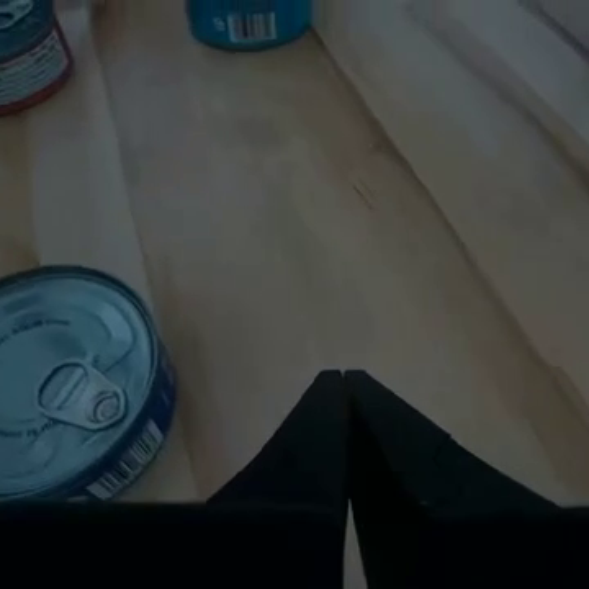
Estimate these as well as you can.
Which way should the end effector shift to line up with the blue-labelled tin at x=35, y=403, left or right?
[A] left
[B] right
[A]
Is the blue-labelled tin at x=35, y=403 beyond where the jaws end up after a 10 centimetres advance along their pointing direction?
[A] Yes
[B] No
[B]
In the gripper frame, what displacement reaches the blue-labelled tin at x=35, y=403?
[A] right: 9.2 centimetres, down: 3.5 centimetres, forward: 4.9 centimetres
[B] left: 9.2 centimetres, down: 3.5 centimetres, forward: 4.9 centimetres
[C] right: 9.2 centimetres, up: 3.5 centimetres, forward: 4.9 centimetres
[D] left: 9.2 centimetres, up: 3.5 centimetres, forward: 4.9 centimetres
[B]
